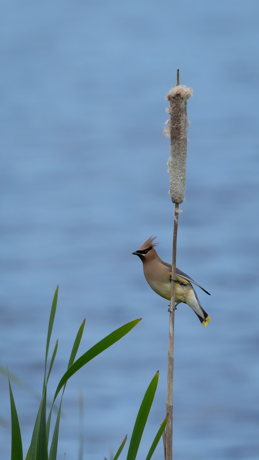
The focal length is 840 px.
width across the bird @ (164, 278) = 0.06 metres.
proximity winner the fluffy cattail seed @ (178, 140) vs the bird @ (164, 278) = The fluffy cattail seed.
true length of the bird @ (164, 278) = 0.17 metres.
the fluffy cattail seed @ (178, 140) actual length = 0.15 metres.
